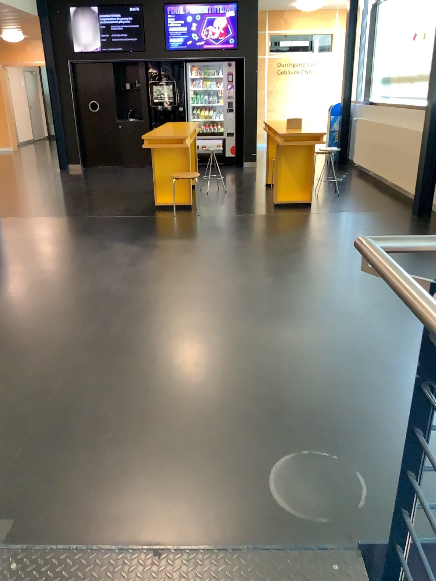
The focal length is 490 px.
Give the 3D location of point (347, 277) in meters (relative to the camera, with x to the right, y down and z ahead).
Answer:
(1.00, -0.06, 3.74)

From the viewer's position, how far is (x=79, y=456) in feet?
6.27

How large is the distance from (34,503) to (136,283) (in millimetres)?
2114

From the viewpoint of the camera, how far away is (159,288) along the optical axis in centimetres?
357

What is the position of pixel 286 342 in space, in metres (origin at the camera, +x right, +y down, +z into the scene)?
(0.39, 0.33, 2.77)

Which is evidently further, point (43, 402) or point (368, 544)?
point (43, 402)

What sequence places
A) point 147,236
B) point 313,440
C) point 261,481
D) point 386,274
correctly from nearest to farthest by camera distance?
point 386,274
point 261,481
point 313,440
point 147,236

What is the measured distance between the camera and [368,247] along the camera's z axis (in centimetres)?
115

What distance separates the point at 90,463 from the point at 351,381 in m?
1.27

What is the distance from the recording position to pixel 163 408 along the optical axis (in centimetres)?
220

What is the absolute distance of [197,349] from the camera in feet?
8.90

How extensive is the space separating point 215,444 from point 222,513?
0.34 m

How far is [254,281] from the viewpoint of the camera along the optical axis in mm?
3670

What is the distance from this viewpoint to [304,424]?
208 centimetres

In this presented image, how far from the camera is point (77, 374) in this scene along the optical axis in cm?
248

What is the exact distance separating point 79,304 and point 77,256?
1.09 m

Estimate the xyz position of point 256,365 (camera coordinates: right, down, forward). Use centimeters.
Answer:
(21, 43, 254)

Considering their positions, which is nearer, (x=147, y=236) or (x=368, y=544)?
(x=368, y=544)

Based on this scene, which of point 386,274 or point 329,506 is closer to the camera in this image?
point 386,274

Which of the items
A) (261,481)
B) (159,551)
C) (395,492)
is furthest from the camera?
(261,481)

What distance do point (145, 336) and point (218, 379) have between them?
0.64m

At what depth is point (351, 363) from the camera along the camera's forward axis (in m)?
2.53

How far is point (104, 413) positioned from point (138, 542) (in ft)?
2.34
